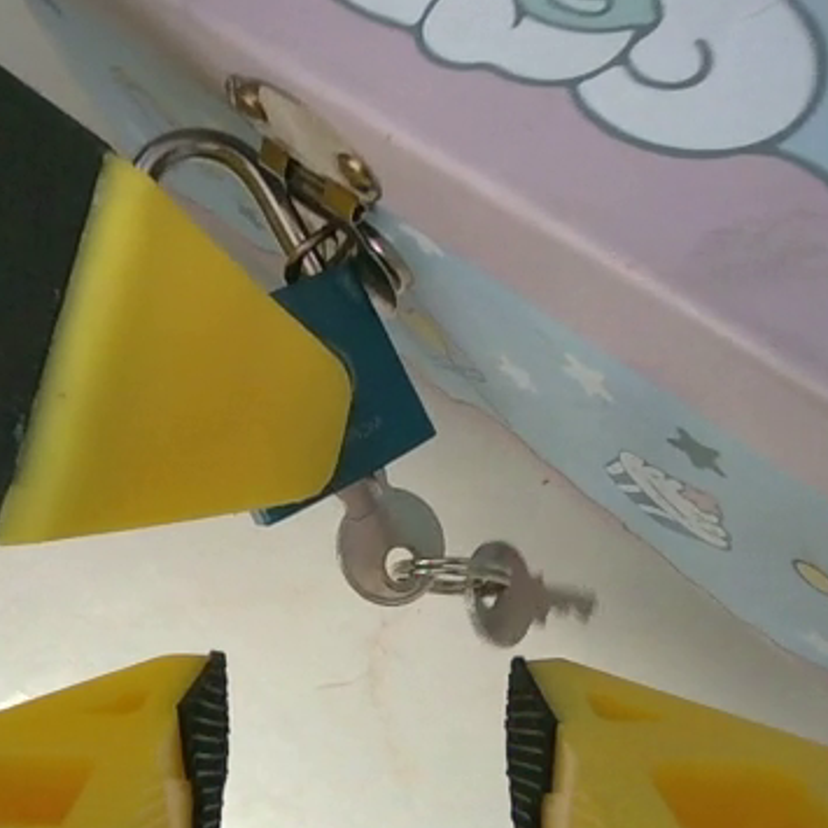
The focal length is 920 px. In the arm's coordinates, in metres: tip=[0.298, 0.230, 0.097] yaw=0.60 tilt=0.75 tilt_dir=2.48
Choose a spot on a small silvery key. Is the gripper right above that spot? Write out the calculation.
Small silvery key: pixel (379, 537)
Going straight down, the gripper lands at: (484, 655)
Offset right in the image: about -0.003 m
Offset up in the image: about 0.018 m
Image right, in the arm's axes = (cos(yaw), sin(yaw)) = (cos(0.60), sin(0.60)) = (0.825, 0.565)
Image up, in the arm's axes = (-sin(yaw), cos(yaw)) = (-0.565, 0.825)
Move = offset right * image right + offset up * image up = -0.003 * (0.825, 0.565) + 0.018 * (-0.565, 0.825) = (-0.013, 0.013) m
Goal = tip + move = (0.298, 0.230) + (-0.013, 0.013) = (0.285, 0.243) m
Length of the move = sqrt((-0.013)^2 + 0.013^2) = 0.018 m
Lined up (within 0.02 m)? 0.018 < 0.02, so yes
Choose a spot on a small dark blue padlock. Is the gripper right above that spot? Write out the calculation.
Small dark blue padlock: pixel (365, 381)
Going straight down, the gripper lands at: (484, 655)
Offset right in the image: about -0.002 m
Offset up in the image: about 0.036 m
Image right, in the arm's axes = (cos(yaw), sin(yaw)) = (cos(0.60), sin(0.60)) = (0.825, 0.565)
Image up, in the arm's axes = (-sin(yaw), cos(yaw)) = (-0.565, 0.825)
Move = offset right * image right + offset up * image up = -0.002 * (0.825, 0.565) + 0.036 * (-0.565, 0.825) = (-0.022, 0.029) m
Goal = tip + move = (0.298, 0.230) + (-0.022, 0.029) = (0.276, 0.259) m
Length of the move = sqrt((-0.022)^2 + 0.029^2) = 0.036 m
Lined up (within 0.02 m)? 0.036 >= 0.02, so no
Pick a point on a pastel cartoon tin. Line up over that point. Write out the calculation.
Pastel cartoon tin: pixel (710, 117)
Going straight down, the gripper lands at: (484, 655)
Offset right in the image: about 0.036 m
Offset up in the image: about 0.053 m
Image right, in the arm's axes = (cos(yaw), sin(yaw)) = (cos(0.60), sin(0.60)) = (0.825, 0.565)
Image up, in the arm's axes = (-sin(yaw), cos(yaw)) = (-0.565, 0.825)
Move = offset right * image right + offset up * image up = 0.036 * (0.825, 0.565) + 0.053 * (-0.565, 0.825) = (0.000, 0.064) m
Goal = tip + move = (0.298, 0.230) + (0.000, 0.064) = (0.298, 0.294) m
Length of the move = sqrt(0.000^2 + 0.064^2) = 0.064 m
Already lined up (within 0.02 m)? 0.064 >= 0.02, so no
